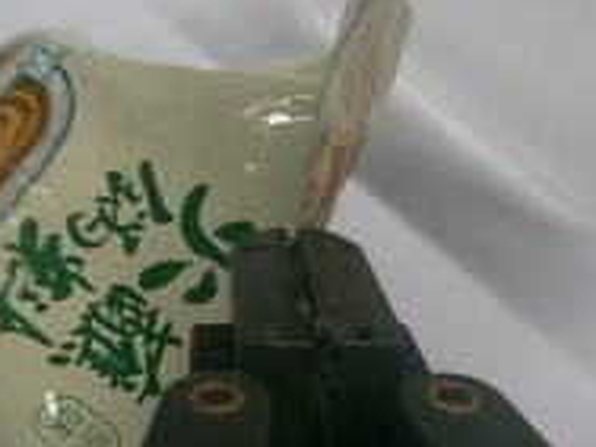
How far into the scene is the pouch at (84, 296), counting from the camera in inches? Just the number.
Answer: 6.2
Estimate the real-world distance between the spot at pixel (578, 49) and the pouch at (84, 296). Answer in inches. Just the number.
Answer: 5.0
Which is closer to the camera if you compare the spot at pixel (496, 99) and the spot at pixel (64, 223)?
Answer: spot at pixel (64, 223)
